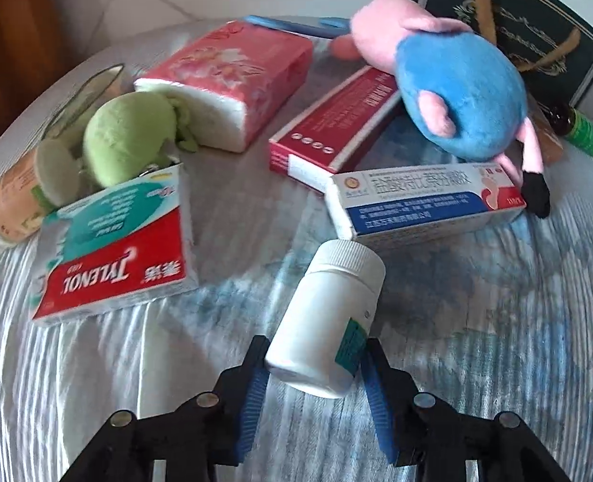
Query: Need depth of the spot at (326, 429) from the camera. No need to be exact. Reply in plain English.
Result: I'd estimate 11 centimeters.
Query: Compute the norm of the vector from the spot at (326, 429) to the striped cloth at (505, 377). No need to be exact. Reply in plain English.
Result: 10 centimeters or so.
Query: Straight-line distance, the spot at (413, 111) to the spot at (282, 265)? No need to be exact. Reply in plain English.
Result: I get 13 centimeters.
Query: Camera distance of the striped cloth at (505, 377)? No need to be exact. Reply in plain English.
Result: Depth: 11 centimeters.
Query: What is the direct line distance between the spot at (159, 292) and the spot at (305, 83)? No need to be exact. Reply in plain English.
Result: I'd say 21 centimeters.
